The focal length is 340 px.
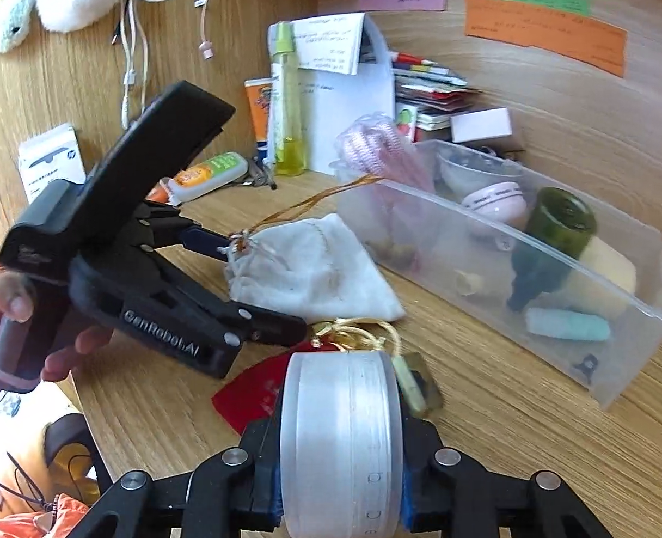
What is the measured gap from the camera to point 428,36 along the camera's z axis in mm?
374

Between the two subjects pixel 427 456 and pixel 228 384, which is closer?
pixel 427 456

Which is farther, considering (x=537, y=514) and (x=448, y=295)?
(x=448, y=295)

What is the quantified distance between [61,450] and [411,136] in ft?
1.835

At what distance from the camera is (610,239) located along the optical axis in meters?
0.230

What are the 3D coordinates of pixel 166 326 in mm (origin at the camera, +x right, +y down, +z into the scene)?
(-65, 21, 120)

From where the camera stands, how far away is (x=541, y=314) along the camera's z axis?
170mm

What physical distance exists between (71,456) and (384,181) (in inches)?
18.06

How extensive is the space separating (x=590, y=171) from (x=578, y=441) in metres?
0.329

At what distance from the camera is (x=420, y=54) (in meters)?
0.397

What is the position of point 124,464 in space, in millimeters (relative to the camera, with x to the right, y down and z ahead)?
(-109, 97, 129)

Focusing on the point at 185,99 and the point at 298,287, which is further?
the point at 298,287

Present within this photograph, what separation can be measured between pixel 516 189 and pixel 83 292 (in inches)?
12.31

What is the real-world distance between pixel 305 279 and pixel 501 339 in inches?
5.28

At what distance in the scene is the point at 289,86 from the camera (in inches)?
15.11

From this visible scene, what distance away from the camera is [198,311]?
5.28 inches

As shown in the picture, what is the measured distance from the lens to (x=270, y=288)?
0.194m

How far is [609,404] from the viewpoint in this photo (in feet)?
0.469

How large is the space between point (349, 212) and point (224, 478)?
228mm

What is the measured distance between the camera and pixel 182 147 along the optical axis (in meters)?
0.119

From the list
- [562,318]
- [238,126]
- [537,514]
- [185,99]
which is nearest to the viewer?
[537,514]

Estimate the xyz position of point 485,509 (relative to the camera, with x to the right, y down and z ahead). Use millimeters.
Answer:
(33, 50, 52)

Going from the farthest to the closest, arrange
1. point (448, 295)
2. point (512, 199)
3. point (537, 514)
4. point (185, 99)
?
point (512, 199) > point (448, 295) > point (185, 99) > point (537, 514)
